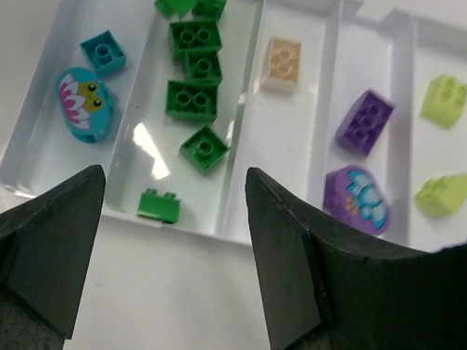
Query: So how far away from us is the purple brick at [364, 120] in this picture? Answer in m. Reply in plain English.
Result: In this image, the depth of the purple brick at [364, 120] is roughly 0.36 m.
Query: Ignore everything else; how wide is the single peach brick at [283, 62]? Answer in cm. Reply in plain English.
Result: The real width of the single peach brick at [283, 62] is roughly 4 cm.
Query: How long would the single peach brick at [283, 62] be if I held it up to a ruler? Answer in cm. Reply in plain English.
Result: Lengthwise, the single peach brick at [283, 62] comes in at around 5 cm.
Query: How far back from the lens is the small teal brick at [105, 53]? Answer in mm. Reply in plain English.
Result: The small teal brick at [105, 53] is at a depth of 348 mm.
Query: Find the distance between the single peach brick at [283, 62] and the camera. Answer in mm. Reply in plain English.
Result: From the viewpoint of this photo, the single peach brick at [283, 62] is 358 mm away.
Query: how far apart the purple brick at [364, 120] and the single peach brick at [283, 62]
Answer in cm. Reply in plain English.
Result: The distance from the purple brick at [364, 120] to the single peach brick at [283, 62] is 10 cm.
